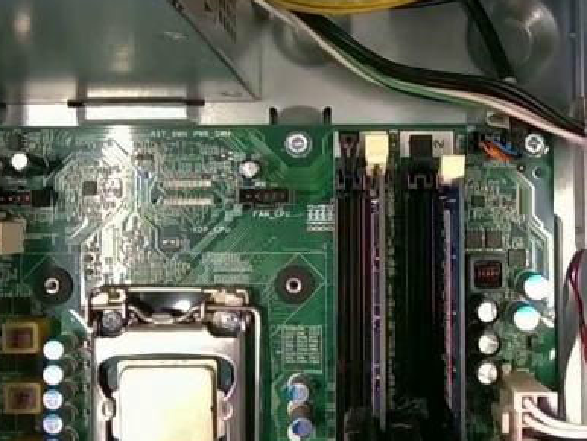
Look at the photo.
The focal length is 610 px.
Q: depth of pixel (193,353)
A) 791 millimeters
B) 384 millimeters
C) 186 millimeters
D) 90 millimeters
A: C
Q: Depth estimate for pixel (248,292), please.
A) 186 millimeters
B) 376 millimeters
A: A
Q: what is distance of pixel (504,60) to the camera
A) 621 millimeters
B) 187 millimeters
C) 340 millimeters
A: B
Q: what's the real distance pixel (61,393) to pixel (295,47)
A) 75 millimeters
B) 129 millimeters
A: B
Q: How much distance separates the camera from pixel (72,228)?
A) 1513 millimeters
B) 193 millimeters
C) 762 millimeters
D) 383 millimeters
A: B
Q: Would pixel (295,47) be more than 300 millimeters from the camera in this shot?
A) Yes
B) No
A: B
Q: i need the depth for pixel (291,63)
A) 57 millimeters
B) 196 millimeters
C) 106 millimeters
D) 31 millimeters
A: B
